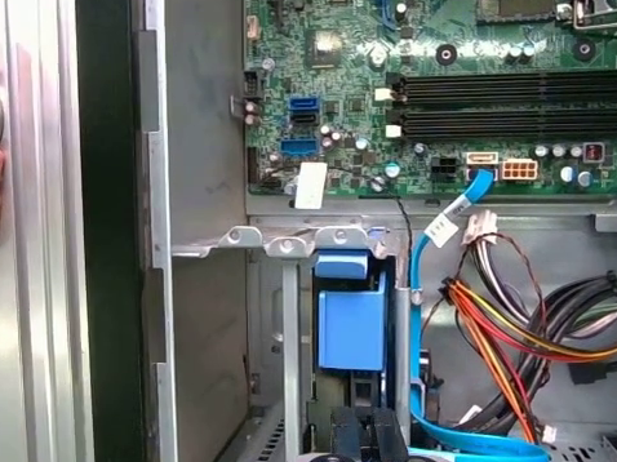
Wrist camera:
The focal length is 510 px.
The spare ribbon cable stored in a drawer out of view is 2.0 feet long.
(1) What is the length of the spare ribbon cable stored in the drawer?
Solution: The spare ribbon cable is 2.0 feet long.
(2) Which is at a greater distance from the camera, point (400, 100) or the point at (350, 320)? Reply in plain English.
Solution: Of the pair point (400, 100) and the point at (350, 320), the one farther out is point (400, 100).
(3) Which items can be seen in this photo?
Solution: A green circuit board, black memory slots, a blue plastic part, a flat blue cable, multicoloured wires and a metal computer case are visible.
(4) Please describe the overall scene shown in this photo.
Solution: The photo shows the inside of an open computer case with a grey metal frame. A green circuit board with black memory slots and various connectors occupies the upper right, while a blue plastic part sits in a bay below it. A flat blue cable and a bundle of multicoloured wires lie to the right of the bay.
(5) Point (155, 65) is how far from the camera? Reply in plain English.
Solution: The camera depth at point (155, 65) is 16.6cm.
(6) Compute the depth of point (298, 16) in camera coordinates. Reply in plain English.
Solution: Point (298, 16) sits 30.6cm from the camera.
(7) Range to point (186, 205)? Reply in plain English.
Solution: From the look of it, point (186, 205) is 24.3cm from the camera.
